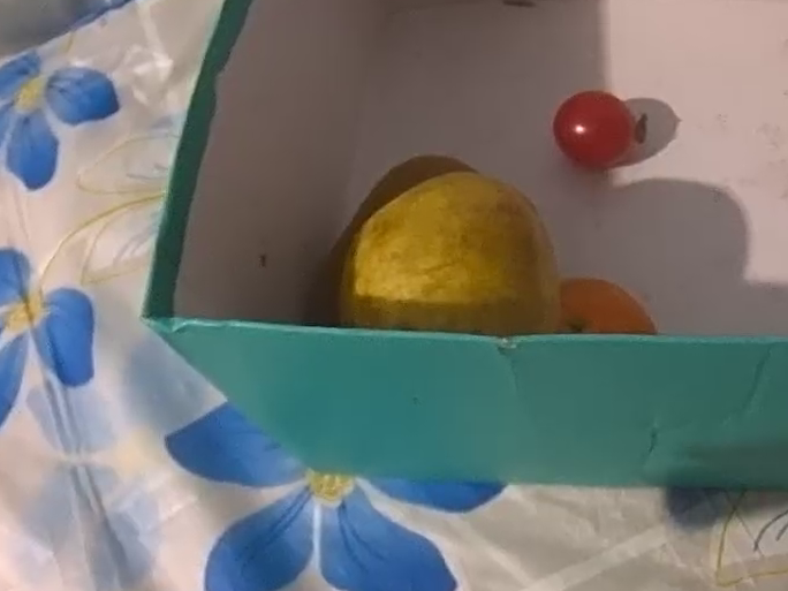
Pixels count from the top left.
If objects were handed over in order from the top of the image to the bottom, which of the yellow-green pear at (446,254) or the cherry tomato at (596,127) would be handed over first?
The cherry tomato.
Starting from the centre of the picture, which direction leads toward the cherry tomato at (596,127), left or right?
Right.
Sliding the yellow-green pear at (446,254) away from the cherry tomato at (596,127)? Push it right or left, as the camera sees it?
Left.
